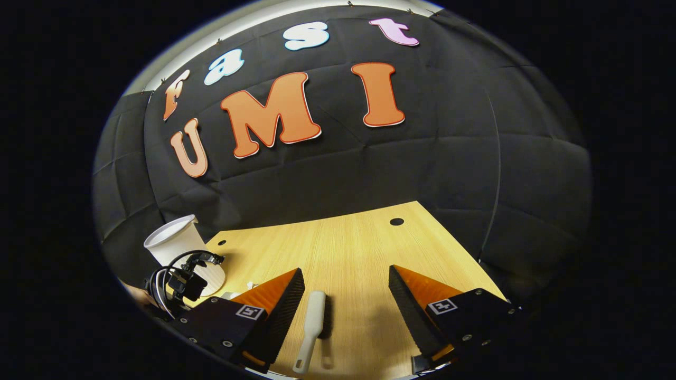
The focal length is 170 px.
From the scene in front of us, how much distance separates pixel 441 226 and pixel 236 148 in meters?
0.810

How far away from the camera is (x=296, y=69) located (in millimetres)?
444

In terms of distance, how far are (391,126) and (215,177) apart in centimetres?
75.4

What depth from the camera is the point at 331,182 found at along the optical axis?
0.642 m

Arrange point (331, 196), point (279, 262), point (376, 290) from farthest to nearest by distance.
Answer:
point (331, 196), point (279, 262), point (376, 290)

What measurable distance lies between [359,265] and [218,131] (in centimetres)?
74.2

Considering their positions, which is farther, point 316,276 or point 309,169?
point 309,169

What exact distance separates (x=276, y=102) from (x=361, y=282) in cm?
68.0

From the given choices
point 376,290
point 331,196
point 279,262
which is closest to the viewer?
point 376,290

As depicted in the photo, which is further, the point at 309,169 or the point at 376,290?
the point at 309,169

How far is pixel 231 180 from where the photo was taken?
23.93 inches

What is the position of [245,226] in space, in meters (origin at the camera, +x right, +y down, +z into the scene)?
(-0.452, 0.175, 0.717)

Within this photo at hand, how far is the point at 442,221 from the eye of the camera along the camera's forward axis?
2.375ft

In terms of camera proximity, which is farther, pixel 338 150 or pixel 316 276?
pixel 338 150

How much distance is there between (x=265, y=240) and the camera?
61.9 centimetres

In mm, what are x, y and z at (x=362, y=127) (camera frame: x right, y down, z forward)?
(83, -270, 558)

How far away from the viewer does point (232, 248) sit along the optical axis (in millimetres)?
577

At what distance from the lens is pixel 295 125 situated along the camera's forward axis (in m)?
0.533

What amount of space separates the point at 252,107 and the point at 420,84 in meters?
0.658

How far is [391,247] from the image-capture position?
458 millimetres

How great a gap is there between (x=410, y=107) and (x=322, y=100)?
331mm

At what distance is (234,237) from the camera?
66.6 centimetres

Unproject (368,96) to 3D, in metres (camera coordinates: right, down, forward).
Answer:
(0.106, -0.396, 0.508)
